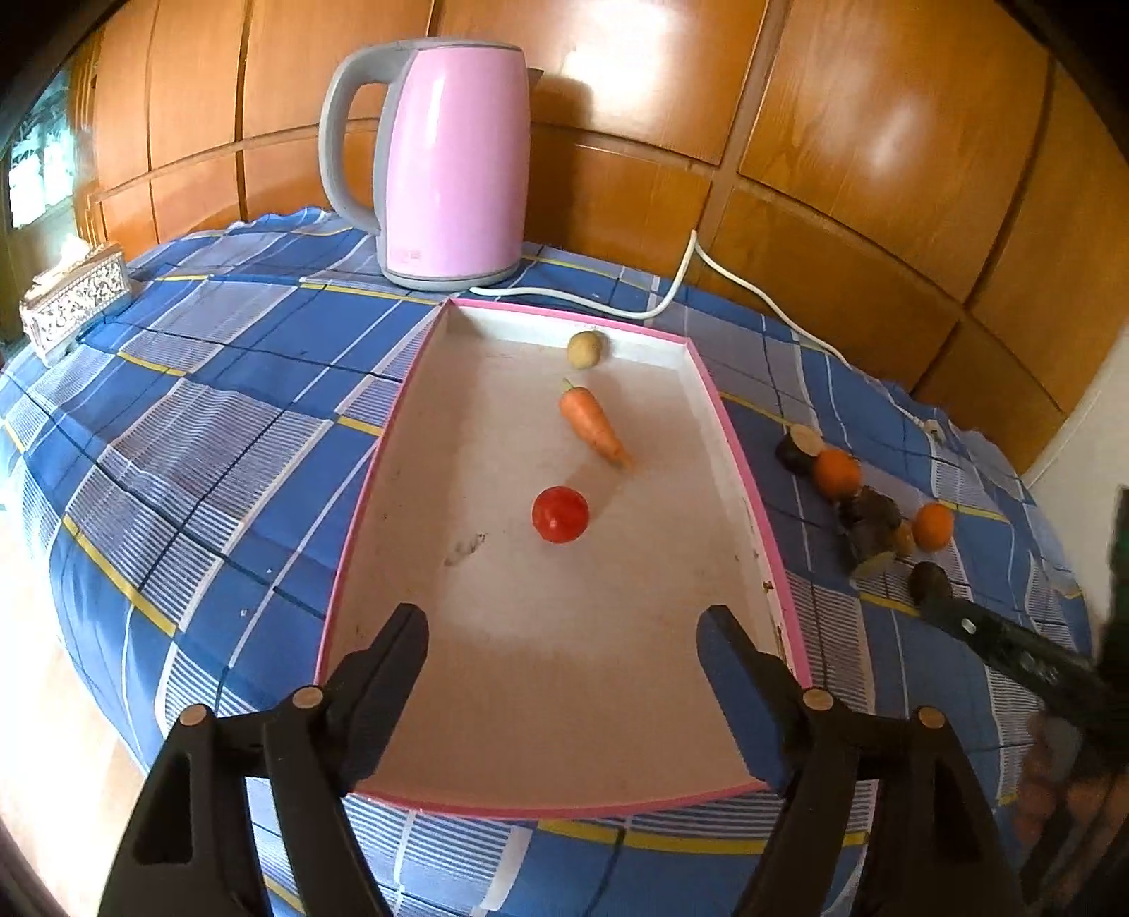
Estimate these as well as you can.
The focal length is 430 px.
Q: Check whether the width of the red tomato is under 50 millimeters.
[A] No
[B] Yes
A: B
Q: Given the red tomato and the orange carrot, return the one farther from the camera.
[A] the red tomato
[B] the orange carrot
A: B
Q: Say the depth of the shallow pink-rimmed white tray.
[A] 73 millimeters
[B] 157 millimeters
[C] 34 millimeters
[D] 334 millimeters
A: B
Q: How far does the camera sit from the pink electric kettle?
[A] 249 millimeters
[B] 149 millimeters
[C] 89 millimeters
[D] 53 millimeters
A: A
